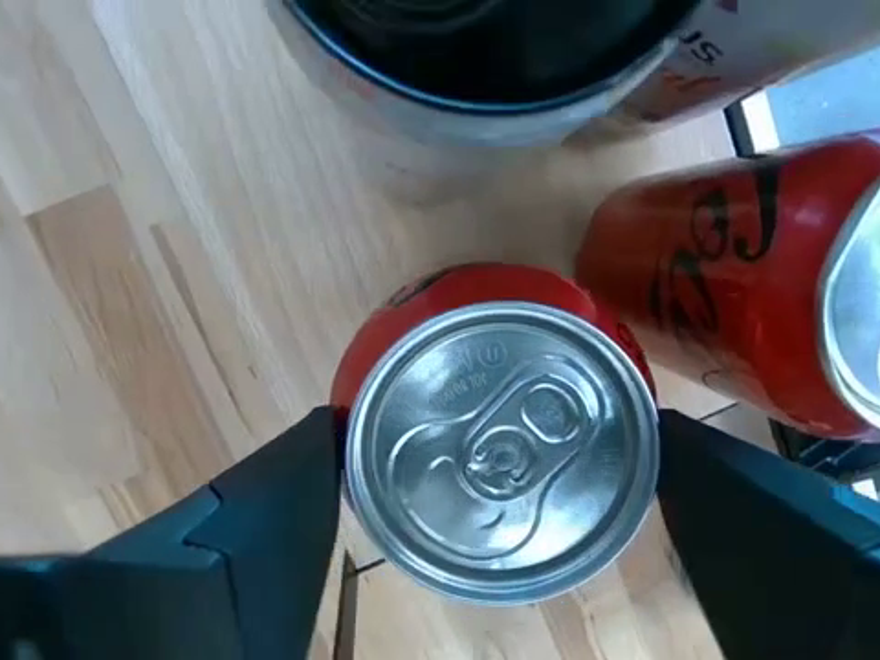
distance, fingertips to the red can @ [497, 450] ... 10 millimetres.
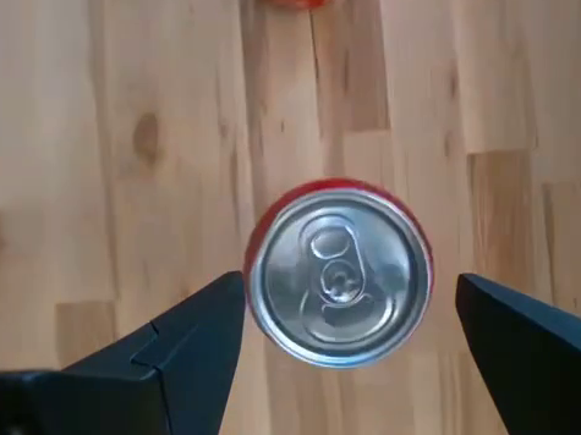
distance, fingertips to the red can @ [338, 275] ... 11 millimetres.
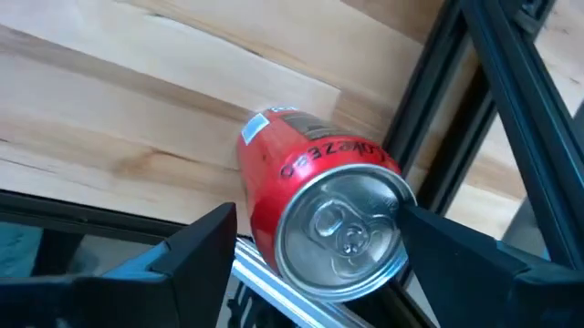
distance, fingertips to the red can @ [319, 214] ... 11 millimetres.
